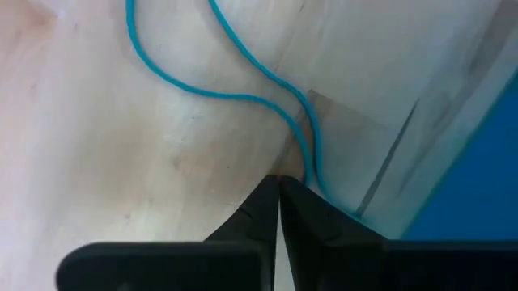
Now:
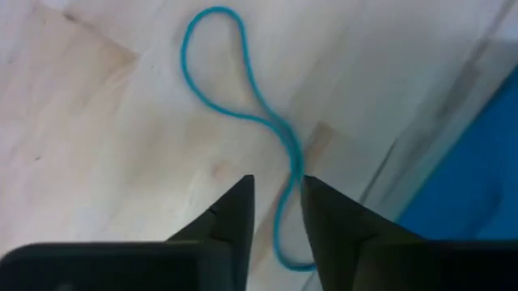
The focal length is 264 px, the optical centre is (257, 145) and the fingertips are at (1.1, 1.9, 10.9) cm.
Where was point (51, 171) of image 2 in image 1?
out of view
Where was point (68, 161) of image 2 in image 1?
out of view
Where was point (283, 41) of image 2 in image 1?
out of view
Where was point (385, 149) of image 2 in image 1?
[403, 118]
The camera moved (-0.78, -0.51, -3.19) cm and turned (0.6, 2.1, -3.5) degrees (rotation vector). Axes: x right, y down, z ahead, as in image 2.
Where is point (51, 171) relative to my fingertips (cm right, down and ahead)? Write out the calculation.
Same point in image 1: out of view, so can't triangulate
Depth ≈ 12.4 cm
Right of the camera = (x − centre x) × depth / focal length = (51 − 257) × 12.4 / 264 = -9.7 cm
Down from the camera = (y − centre y) × depth / focal length = (171 − 145) × 12.4 / 264 = 1.2 cm
Offset = (right, down, depth) − fingertips = (-9.7, 1.2, 12.4) − (1.1, 1.9, 10.9) = (-10.8, -0.7, 1.5) cm
Between the fingers? no
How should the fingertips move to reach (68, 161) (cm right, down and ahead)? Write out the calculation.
Same point in image 1: out of view, so can't triangulate
Depth ≈ 12.4 cm
Right of the camera = (x − centre x) × depth / focal length = (68 − 257) × 12.4 / 264 = -8.9 cm
Down from the camera = (y − centre y) × depth / focal length = (161 − 145) × 12.4 / 264 = 0.8 cm
Offset = (right, down, depth) − fingertips = (-8.9, 0.8, 12.4) − (1.1, 1.9, 10.9) = (-10.0, -1.1, 1.5) cm
Between the fingers? no
